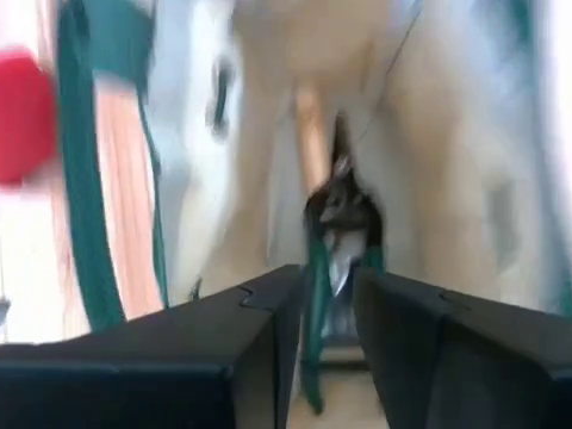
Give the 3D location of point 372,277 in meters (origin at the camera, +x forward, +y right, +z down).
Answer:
(0.084, 0.019, 0.014)

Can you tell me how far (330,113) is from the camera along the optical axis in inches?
9.36

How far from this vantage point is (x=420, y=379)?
6.1 cm

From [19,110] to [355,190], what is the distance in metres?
0.22

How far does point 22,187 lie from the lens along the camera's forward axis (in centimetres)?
28.3

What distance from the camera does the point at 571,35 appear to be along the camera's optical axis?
0.22 meters

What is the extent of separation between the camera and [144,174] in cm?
26.7

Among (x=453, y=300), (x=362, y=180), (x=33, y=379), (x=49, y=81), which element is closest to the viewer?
(x=33, y=379)

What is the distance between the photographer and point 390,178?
228 mm

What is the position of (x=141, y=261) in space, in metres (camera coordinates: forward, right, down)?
(0.262, -0.098, 0.032)

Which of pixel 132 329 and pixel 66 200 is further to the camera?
pixel 66 200

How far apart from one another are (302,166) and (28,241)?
0.673ft

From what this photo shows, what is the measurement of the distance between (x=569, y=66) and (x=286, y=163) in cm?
17.5

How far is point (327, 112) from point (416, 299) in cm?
19.0

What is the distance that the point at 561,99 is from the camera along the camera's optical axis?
0.22m

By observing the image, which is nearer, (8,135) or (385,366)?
(385,366)

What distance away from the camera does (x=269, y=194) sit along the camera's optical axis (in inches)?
9.75

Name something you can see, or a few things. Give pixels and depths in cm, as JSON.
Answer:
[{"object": "wooden handle", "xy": [312, 119], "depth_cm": 23.8}]
